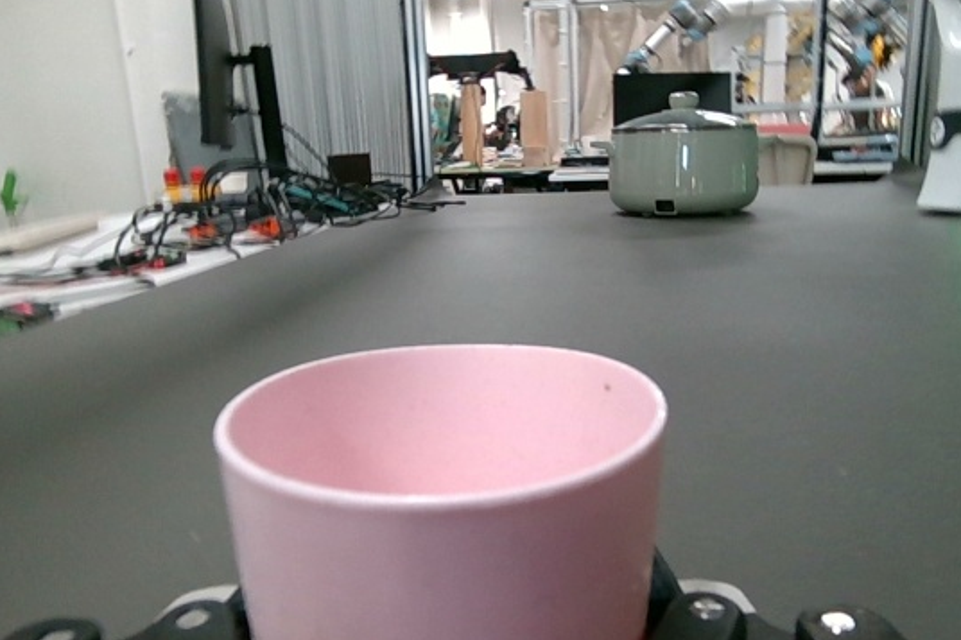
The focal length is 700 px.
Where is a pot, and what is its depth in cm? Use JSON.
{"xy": [685, 158], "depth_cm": 105.2}
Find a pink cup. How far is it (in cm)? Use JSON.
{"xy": [443, 504], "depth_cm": 7.8}
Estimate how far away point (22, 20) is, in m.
2.40
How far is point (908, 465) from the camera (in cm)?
26.3
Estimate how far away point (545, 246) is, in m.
0.85
